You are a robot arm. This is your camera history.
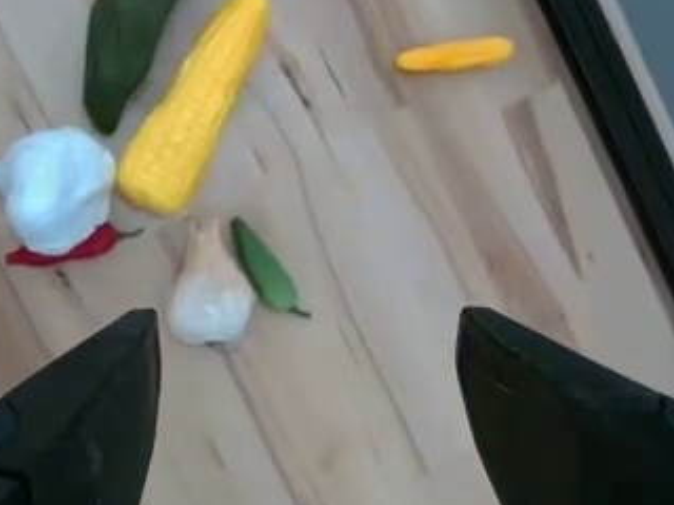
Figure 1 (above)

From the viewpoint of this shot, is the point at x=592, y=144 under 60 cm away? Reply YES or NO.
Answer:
YES
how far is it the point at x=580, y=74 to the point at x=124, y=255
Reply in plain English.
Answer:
approx 27.1 cm
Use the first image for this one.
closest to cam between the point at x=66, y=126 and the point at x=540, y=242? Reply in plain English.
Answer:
The point at x=66, y=126 is closest.
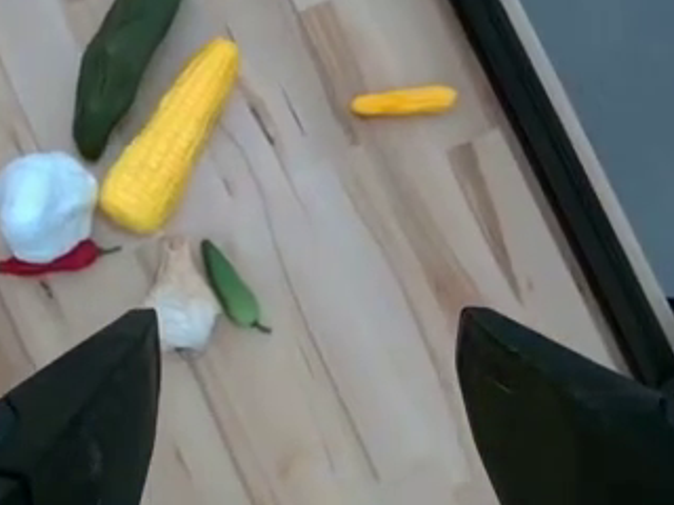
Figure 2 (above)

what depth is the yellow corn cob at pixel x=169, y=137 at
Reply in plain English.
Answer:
It's 35.6 cm away.
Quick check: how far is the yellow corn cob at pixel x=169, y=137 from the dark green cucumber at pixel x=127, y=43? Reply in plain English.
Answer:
roughly 5.9 cm
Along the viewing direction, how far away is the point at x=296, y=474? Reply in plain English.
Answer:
About 39.3 cm.
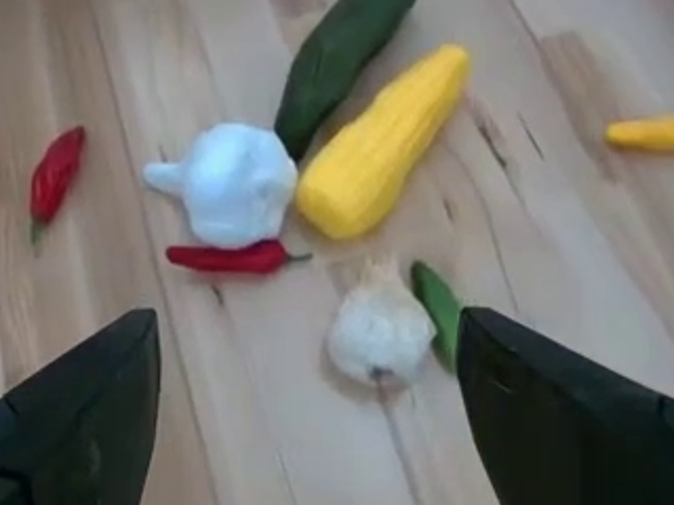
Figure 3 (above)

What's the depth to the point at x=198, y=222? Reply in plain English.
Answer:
Estimated at 28.6 cm.
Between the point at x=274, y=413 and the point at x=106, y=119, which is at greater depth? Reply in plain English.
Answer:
That would be the point at x=106, y=119.
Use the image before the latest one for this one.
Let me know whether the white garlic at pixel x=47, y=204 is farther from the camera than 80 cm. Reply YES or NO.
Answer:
NO
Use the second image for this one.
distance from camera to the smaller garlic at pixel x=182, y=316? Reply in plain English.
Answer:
Depth: 34.9 cm.
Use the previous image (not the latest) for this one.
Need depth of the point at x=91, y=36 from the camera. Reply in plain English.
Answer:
About 38.3 cm from the camera.
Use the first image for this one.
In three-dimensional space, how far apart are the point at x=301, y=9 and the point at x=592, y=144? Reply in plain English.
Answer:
Estimated: 18.2 cm.
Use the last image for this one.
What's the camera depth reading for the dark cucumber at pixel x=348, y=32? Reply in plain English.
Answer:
The depth is 34.2 cm.
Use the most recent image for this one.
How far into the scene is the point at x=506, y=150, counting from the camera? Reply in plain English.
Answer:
The depth is 35.6 cm.
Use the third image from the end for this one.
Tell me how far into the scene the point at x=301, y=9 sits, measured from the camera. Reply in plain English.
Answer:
Roughly 36.2 cm from the viewpoint.
